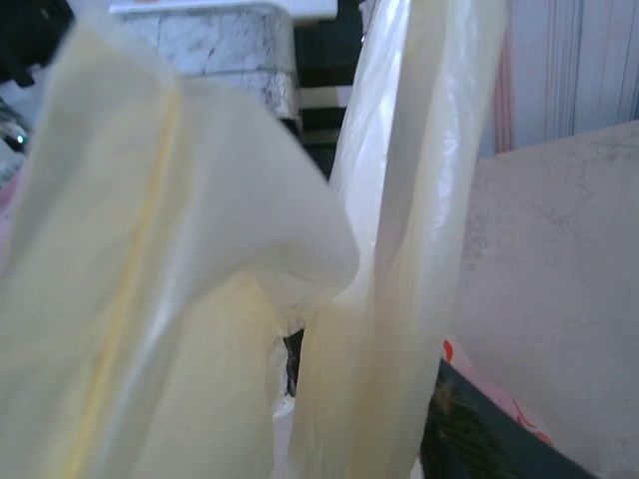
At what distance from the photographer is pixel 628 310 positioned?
37.0 centimetres

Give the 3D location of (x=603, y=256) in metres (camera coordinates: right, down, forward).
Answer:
(0.315, 0.022, 0.428)

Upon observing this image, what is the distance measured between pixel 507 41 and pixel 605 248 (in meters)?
0.383

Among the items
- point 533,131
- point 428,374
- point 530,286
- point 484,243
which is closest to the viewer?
point 428,374

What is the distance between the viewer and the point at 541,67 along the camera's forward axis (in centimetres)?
64.8

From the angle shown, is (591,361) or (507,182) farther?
(507,182)

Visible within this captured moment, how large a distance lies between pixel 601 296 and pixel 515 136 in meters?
0.416

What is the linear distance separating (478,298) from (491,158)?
0.320 metres

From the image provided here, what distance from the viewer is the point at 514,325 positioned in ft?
1.291

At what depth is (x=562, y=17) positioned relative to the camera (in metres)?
0.605

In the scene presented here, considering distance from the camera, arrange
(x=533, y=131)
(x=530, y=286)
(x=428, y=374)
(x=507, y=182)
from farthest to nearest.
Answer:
(x=533, y=131)
(x=507, y=182)
(x=530, y=286)
(x=428, y=374)

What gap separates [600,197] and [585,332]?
229mm

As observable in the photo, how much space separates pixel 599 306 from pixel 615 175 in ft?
0.810

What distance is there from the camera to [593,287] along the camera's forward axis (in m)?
0.401

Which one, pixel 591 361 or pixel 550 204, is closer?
pixel 591 361

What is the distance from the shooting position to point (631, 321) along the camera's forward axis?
361 millimetres

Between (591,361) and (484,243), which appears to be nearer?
(591,361)

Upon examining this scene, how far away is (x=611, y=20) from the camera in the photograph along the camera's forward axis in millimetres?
604

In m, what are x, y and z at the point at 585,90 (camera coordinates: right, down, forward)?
(0.458, -0.251, 0.665)

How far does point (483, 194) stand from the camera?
1.918ft

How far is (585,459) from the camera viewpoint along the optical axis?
0.288 m

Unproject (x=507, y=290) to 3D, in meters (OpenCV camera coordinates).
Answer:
(0.210, 0.059, 0.431)

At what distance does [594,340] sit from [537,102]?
0.480 m
